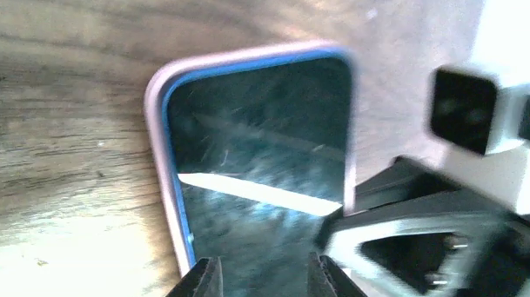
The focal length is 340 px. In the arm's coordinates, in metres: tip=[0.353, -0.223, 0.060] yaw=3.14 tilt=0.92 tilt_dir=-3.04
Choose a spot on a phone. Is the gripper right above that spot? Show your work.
Phone: at (251, 125)
Where the gripper would land: (168, 227)
Error right in the picture ~ 0.025 m
Error up in the picture ~ 0.034 m
Picture right, in the arm's axes = (cos(yaw), sin(yaw)) = (cos(3.14), sin(3.14)) = (-1.000, 0.002)
Picture up, in the arm's axes = (-sin(yaw), cos(yaw)) = (-0.002, -1.000)
Move = error right * picture right + error up * picture up = 0.025 * (-1.000, 0.002) + 0.034 * (-0.002, -1.000) = (-0.025, -0.034) m
Target = tip + move = (0.353, -0.223) + (-0.025, -0.034) = (0.328, -0.257) m
Length of the move = sqrt((-0.025)**2 + (-0.034)**2) = 0.042 m
Lined up (within 0.02 m)? 0.042 >= 0.02, so no
